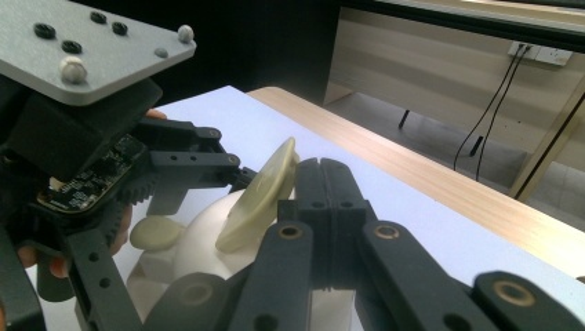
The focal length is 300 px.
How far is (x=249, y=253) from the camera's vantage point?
10.2 cm

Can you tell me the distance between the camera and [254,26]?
0.887m

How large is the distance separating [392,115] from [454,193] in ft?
5.641

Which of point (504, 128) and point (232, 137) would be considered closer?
point (232, 137)

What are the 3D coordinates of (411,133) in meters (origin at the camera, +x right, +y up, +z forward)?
(0.721, 0.193, 1.802)

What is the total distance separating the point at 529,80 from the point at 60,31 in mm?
1402

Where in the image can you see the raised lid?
[258,197]

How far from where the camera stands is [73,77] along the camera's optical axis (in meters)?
0.075

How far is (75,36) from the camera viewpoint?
0.089 meters

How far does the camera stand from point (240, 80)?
924mm

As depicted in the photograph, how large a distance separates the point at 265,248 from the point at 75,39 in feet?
0.277

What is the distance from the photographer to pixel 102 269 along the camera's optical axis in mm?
100

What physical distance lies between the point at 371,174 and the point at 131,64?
301mm

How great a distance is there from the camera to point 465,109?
1.279 metres

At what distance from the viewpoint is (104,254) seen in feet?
0.341

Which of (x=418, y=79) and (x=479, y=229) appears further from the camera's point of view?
(x=418, y=79)

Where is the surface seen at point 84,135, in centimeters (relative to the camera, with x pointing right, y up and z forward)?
(-6.2, 0.9, 8.9)

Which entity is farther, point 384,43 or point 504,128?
point 384,43
